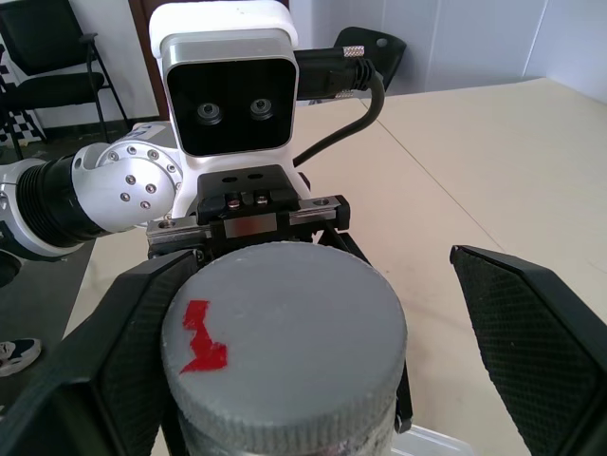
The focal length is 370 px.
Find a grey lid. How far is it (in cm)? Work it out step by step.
Pixel: (285, 342)
Edge pixels: (161, 349), (405, 349)
Apparent size = 405 - 161 = 244 px
Real size: about 4.4 cm
Distance = focal length * real size / apparent size = 370 * 4.4 / 244 = 6.7 cm
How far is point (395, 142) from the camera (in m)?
0.544
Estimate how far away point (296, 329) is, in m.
0.070
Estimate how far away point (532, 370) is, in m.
0.068
